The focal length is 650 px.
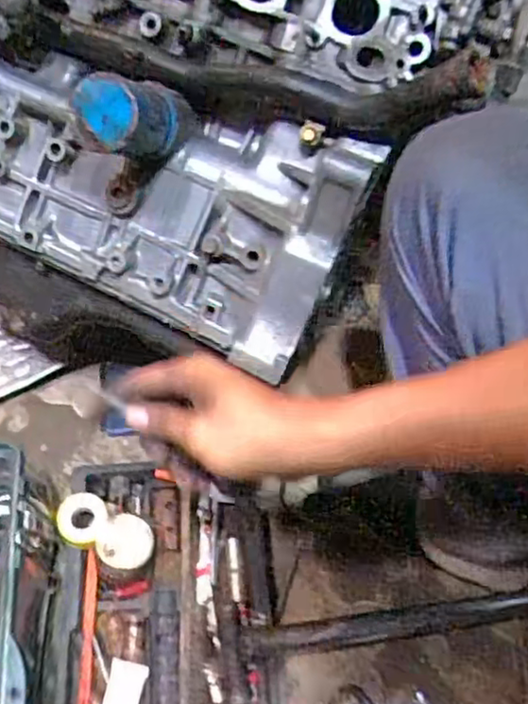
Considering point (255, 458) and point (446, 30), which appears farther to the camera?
point (446, 30)

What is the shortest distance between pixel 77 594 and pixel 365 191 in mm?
506

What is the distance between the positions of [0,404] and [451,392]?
62.0cm

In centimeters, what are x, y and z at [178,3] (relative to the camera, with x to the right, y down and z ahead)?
(-8.4, -34.5, 61.3)

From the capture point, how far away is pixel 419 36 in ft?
1.817

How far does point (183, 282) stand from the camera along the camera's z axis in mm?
638

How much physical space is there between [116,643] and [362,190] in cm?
50.3

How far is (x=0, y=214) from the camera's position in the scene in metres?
0.659

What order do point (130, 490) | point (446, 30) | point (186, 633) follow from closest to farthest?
point (446, 30)
point (186, 633)
point (130, 490)

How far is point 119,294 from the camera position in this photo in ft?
2.118

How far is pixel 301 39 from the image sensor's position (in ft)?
1.878

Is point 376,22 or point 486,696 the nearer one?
point 376,22

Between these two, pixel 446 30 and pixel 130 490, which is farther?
pixel 130 490

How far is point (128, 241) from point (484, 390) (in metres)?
0.383

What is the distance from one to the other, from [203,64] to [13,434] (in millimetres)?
509

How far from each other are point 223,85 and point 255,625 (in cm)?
53.3

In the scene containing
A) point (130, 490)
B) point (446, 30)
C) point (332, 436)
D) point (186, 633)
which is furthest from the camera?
point (130, 490)

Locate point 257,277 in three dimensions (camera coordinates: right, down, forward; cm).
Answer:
(-0.7, -6.9, 59.0)

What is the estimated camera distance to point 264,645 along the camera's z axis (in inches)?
25.80

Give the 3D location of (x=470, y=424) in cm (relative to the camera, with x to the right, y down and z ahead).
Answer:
(11.9, 4.1, 39.3)

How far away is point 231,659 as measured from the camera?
0.650 meters

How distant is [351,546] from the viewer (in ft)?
2.459

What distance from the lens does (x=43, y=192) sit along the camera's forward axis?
25.28 inches
